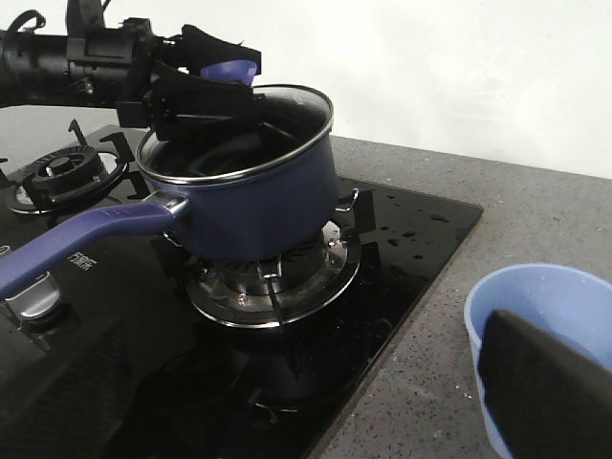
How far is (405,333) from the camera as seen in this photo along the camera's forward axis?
1.232 feet

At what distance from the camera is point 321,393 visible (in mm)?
341

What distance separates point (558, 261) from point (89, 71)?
405mm

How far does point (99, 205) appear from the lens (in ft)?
2.08

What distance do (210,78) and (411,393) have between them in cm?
27.1

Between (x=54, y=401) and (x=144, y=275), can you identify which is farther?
(x=144, y=275)

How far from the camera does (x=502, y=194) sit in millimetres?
497

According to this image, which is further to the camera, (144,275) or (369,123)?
(369,123)

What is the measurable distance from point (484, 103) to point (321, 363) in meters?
0.34

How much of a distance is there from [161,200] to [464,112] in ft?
1.20

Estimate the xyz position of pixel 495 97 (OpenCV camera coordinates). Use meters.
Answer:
(0.201, -0.133, 0.511)

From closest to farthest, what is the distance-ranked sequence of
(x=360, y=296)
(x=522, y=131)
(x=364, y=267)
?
1. (x=360, y=296)
2. (x=364, y=267)
3. (x=522, y=131)

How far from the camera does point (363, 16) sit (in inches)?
21.71

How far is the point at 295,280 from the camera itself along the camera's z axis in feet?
1.36

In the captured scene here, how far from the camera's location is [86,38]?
1.089ft

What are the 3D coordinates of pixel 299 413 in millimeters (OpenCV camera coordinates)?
(-7, 136, 331)

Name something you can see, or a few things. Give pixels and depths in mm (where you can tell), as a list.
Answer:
- glass lid (278, 115)
- pot (259, 205): 343 mm
- long blue handle (77, 240): 282 mm

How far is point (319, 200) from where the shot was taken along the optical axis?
38.1 cm
